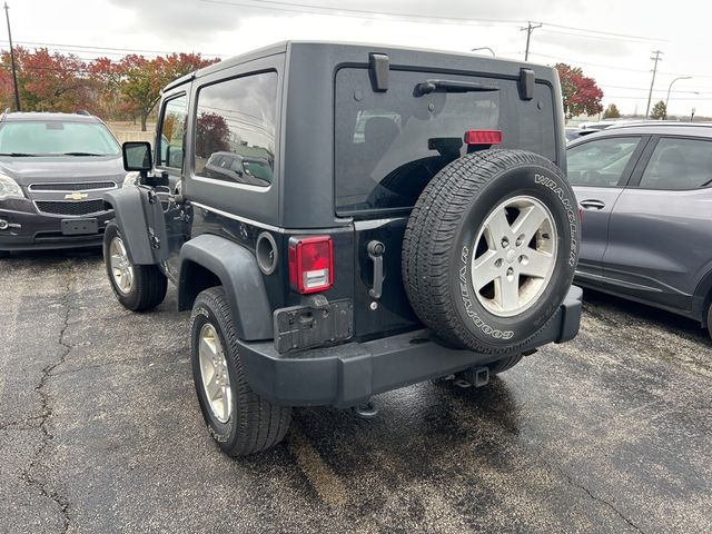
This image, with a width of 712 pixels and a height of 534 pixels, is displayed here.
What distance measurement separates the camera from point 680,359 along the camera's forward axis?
388 cm

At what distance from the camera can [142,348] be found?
12.9 feet

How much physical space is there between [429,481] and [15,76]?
34672 millimetres

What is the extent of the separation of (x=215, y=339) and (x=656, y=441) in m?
2.42

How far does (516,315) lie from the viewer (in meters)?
2.28

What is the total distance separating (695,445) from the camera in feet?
9.22

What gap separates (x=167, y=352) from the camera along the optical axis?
12.7 ft

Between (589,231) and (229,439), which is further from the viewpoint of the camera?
(589,231)

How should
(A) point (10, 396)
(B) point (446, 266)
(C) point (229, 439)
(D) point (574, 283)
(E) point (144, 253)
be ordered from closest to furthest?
(B) point (446, 266)
(C) point (229, 439)
(A) point (10, 396)
(E) point (144, 253)
(D) point (574, 283)

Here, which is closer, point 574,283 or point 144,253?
point 144,253

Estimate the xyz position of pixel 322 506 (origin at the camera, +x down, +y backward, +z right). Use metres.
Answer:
(1.06, -2.32, -0.15)

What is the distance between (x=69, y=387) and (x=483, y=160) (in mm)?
2903

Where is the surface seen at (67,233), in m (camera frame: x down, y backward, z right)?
(-0.39, -5.97, -3.28)

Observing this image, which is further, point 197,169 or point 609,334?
point 609,334

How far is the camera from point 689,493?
2.43m

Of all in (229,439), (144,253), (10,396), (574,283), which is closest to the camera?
(229,439)

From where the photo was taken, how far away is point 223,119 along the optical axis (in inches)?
105

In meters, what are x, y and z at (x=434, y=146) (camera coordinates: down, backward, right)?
(-0.53, -2.32, 0.35)

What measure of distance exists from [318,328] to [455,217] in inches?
27.3

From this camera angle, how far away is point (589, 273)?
15.6ft

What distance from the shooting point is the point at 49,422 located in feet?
9.70

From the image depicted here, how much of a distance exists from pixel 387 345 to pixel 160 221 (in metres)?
2.31

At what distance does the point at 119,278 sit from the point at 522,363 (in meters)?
3.61
